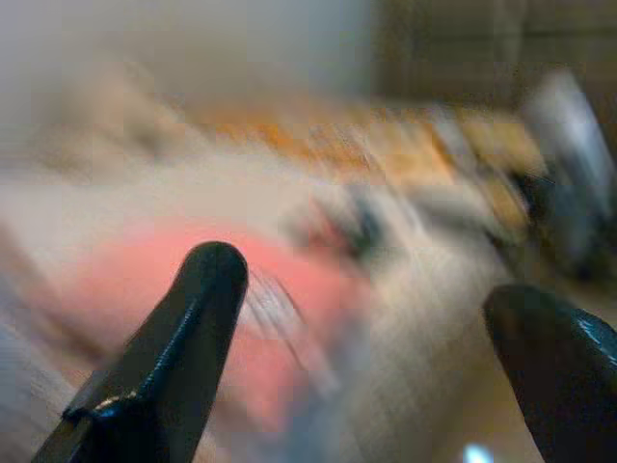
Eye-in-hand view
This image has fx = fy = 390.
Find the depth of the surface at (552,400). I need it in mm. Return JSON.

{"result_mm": 77}

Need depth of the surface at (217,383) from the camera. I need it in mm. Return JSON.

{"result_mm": 92}

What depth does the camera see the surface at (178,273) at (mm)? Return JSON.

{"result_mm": 88}

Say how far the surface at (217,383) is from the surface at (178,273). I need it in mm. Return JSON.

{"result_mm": 27}

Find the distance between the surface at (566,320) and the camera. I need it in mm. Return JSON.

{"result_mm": 78}

